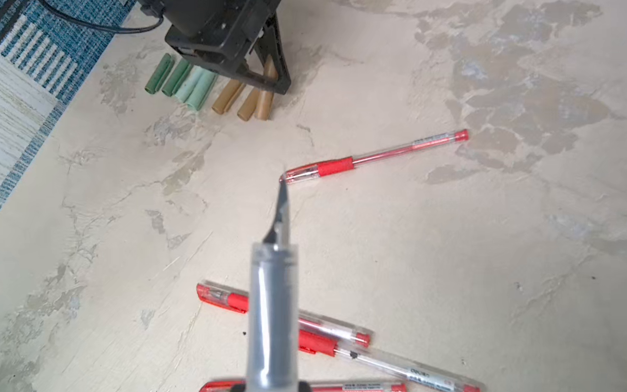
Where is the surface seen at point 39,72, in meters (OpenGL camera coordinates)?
(-0.460, 0.194, -0.547)

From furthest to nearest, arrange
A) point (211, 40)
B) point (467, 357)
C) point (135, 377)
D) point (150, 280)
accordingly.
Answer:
1. point (150, 280)
2. point (135, 377)
3. point (211, 40)
4. point (467, 357)

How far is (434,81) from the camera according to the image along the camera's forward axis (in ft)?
1.033

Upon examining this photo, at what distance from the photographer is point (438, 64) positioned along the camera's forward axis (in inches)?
12.59

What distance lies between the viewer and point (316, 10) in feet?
1.343

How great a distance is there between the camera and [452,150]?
0.928ft

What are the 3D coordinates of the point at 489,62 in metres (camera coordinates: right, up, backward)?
(0.137, 0.098, -0.305)

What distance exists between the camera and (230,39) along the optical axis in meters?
0.256

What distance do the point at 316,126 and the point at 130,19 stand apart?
45.8 cm

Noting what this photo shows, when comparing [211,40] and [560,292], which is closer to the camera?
[560,292]

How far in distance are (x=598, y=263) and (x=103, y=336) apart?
15.20 inches

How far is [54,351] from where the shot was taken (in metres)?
0.330

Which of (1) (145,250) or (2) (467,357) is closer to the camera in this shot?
(2) (467,357)

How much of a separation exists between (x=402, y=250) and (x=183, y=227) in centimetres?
20.8

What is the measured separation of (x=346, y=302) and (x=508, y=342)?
0.097m

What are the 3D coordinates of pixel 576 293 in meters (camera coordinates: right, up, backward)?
(0.147, -0.052, -0.220)

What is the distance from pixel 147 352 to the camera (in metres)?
0.295

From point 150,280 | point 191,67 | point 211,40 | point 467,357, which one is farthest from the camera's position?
point 191,67

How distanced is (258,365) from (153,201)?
341 millimetres

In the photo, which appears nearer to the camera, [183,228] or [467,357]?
[467,357]

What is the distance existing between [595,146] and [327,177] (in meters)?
0.177

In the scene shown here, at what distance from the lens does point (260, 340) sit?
0.249ft

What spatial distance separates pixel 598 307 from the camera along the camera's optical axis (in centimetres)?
21.5
